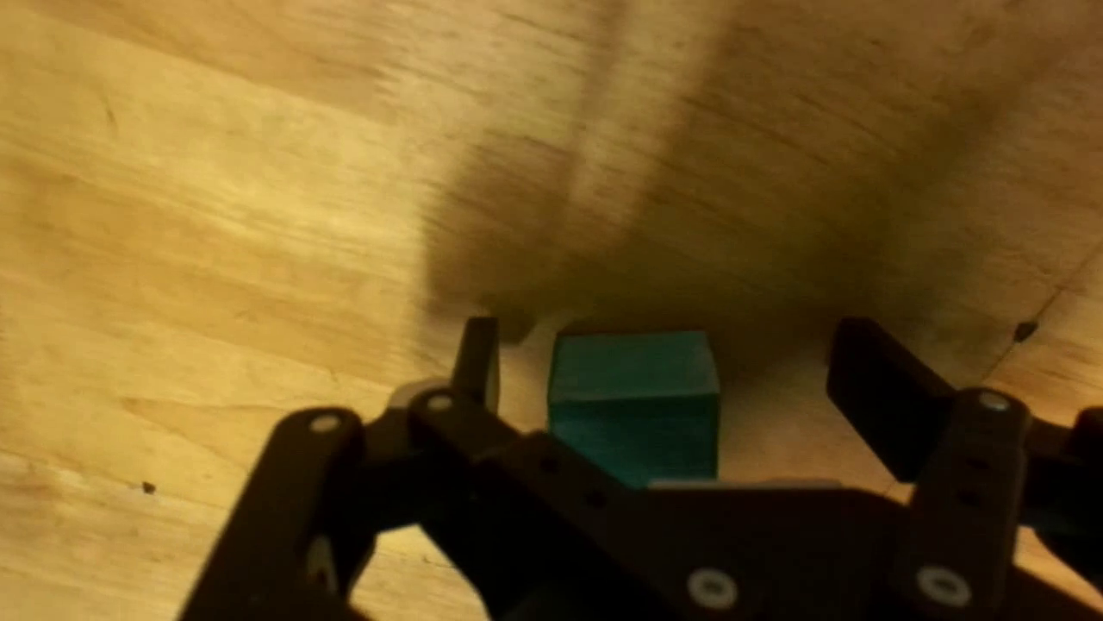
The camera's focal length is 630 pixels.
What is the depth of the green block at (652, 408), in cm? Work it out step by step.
Real size: about 3.9 cm
Endpoints: (547, 411), (720, 407)
Apparent size = sqrt((720 - 547)^2 + (411 - 407)^2) = 173 px
Distance from the camera = focal length * real size / apparent size = 630 * 3.9 / 173 = 14.2 cm
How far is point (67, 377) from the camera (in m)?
0.194
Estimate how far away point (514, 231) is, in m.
0.157
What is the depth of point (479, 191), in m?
0.153
